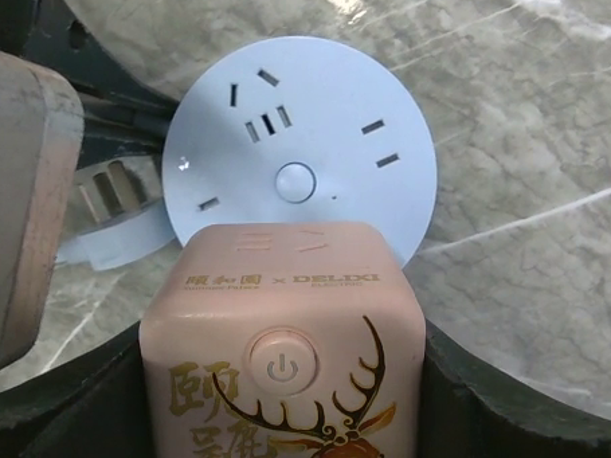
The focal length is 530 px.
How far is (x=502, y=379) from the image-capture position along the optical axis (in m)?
0.091

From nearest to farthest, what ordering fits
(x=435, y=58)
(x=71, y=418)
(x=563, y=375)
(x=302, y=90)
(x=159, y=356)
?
1. (x=71, y=418)
2. (x=159, y=356)
3. (x=302, y=90)
4. (x=435, y=58)
5. (x=563, y=375)

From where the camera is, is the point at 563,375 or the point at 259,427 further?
the point at 563,375

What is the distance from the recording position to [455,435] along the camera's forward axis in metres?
0.083

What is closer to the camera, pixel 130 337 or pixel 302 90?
pixel 130 337

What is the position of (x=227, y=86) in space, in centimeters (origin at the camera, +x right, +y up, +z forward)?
(-2.7, 5.0, 18.8)

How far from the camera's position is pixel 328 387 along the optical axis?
102mm

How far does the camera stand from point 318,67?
18.3 centimetres

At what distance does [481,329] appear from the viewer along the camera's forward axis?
226mm

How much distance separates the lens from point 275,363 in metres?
0.100

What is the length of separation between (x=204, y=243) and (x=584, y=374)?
0.602 feet

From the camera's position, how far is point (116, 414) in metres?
0.098

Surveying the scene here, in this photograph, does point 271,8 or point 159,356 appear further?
point 271,8

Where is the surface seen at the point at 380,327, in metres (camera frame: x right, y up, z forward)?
(0.014, -0.019, 0.100)

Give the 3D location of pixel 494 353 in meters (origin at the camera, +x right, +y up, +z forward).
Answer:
(0.083, -0.055, 0.228)

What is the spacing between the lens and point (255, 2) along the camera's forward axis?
0.208m

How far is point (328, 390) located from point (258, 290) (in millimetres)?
24

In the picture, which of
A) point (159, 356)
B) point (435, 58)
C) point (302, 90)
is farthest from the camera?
point (435, 58)

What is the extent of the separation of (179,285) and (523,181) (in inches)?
6.17

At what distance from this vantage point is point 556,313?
22.1 cm

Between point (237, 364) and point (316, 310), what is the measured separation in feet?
0.061
